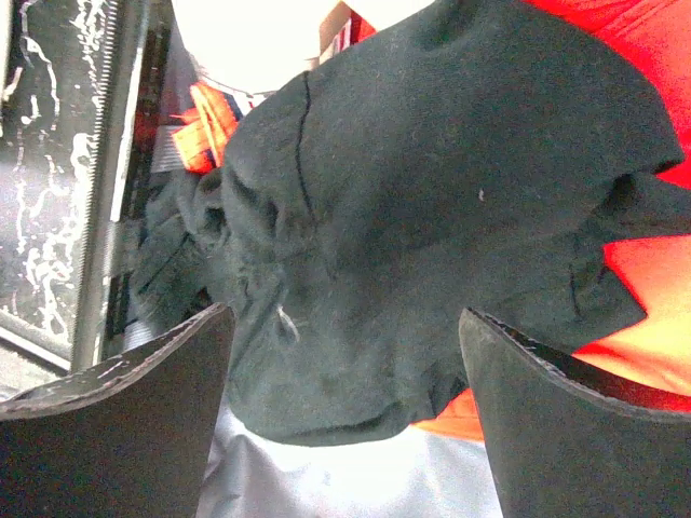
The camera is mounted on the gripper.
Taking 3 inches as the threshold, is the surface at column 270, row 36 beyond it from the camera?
Yes.

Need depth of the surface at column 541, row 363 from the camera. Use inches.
About 3.6 inches.

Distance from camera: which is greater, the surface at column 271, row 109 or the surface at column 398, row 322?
the surface at column 398, row 322

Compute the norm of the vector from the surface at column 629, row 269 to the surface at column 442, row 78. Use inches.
Straight line: 5.6 inches.

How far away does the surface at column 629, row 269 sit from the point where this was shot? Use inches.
It's about 7.8 inches away.

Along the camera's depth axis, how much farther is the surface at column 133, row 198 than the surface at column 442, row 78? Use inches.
It's 2.8 inches deeper.

